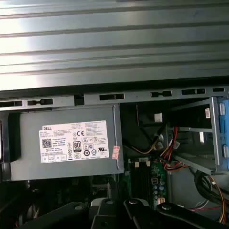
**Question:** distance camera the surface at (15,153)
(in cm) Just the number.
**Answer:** 21

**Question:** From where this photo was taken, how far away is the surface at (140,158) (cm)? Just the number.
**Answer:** 36

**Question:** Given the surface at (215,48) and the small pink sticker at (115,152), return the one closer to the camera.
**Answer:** small pink sticker at (115,152)

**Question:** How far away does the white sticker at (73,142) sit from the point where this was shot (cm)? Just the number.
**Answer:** 21

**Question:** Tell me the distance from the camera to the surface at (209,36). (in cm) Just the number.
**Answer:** 40

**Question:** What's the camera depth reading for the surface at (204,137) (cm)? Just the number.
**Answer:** 37

